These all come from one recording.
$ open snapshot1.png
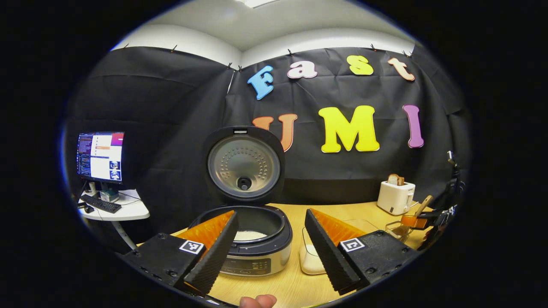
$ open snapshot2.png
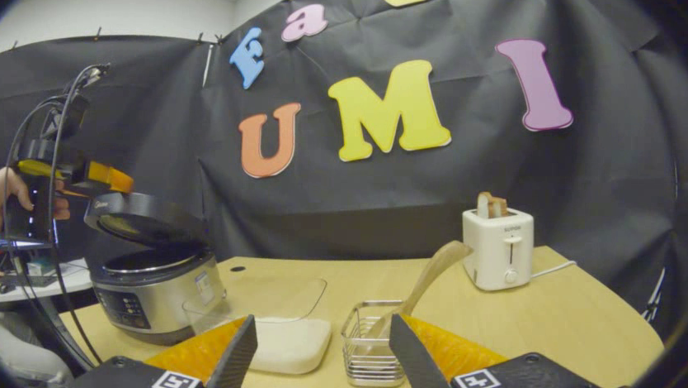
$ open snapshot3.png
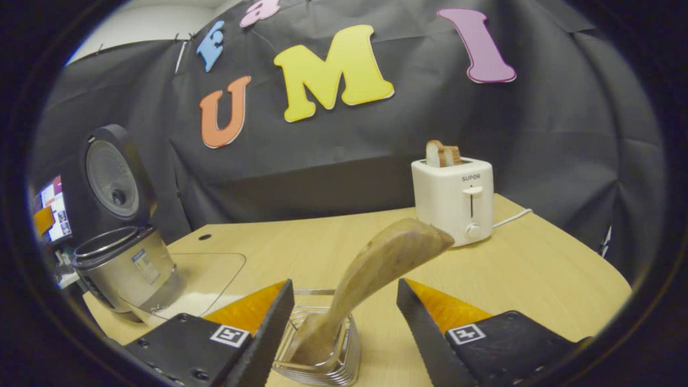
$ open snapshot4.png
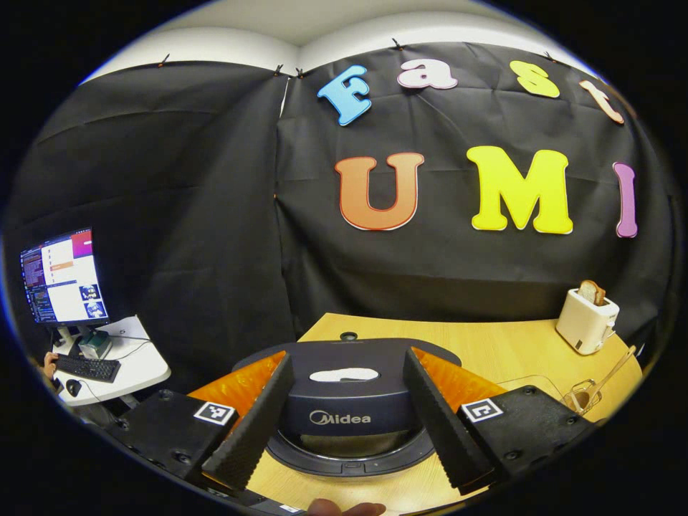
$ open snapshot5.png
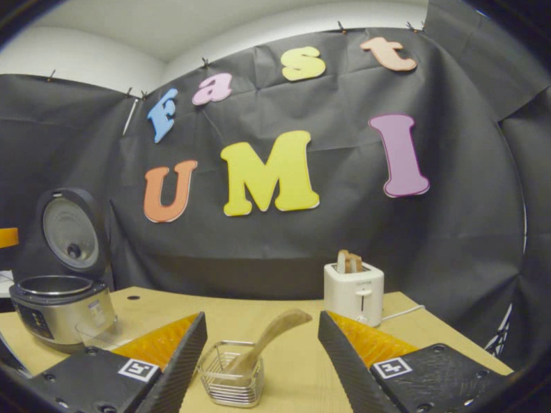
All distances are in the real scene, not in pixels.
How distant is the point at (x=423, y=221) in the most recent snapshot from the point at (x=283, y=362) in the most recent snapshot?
23.3 inches
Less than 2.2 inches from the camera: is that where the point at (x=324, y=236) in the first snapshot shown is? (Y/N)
N
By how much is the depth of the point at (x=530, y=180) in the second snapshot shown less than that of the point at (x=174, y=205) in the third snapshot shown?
12.6 inches
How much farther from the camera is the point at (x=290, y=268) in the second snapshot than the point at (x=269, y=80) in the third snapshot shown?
7.8 inches
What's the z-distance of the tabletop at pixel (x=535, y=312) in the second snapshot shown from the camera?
13.6 inches
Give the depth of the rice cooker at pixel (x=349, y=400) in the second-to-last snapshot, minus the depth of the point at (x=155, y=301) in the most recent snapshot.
-24.5 inches
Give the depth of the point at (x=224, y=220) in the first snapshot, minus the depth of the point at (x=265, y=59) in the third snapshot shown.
-20.6 inches
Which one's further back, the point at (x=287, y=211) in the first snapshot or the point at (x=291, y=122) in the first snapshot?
the point at (x=291, y=122) in the first snapshot
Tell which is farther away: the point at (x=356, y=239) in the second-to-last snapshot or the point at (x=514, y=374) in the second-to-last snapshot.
the point at (x=356, y=239) in the second-to-last snapshot
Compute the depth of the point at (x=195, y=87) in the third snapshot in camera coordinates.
32.7 inches
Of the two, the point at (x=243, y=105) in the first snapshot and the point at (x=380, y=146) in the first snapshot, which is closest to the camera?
the point at (x=380, y=146) in the first snapshot
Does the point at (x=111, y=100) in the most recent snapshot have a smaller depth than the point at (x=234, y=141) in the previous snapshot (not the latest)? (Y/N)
N
